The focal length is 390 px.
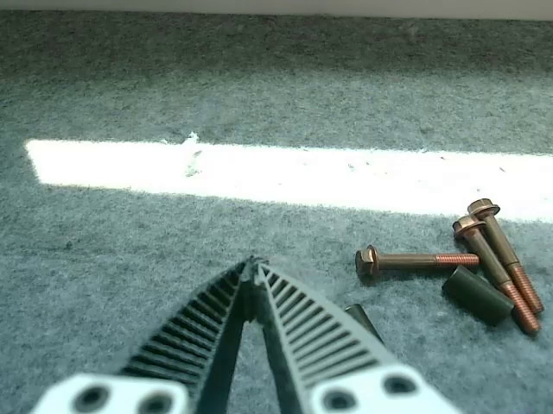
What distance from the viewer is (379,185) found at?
11.02 inches

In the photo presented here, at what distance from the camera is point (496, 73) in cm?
35.8

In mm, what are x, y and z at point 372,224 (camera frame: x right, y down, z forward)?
(64, 12, 260)

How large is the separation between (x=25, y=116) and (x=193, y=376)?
325mm

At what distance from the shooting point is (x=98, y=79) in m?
0.35

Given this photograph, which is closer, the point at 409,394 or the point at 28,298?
the point at 409,394

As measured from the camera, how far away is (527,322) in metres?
0.22

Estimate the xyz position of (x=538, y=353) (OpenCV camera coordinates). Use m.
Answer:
(0.142, 0.080, 0.211)

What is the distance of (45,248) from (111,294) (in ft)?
0.19

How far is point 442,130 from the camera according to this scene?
0.31 m

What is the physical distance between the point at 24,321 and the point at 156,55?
0.26 meters

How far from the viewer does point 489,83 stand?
0.35 metres

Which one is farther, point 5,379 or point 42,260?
point 42,260

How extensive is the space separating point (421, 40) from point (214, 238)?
0.30m

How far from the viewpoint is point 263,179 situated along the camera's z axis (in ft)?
0.93

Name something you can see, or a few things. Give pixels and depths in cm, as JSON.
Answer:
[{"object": "bolts", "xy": [415, 260], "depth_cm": 23.5}, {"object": "sleeve", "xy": [475, 296], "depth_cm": 21.8}]

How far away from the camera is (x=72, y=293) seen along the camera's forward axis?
23.1cm
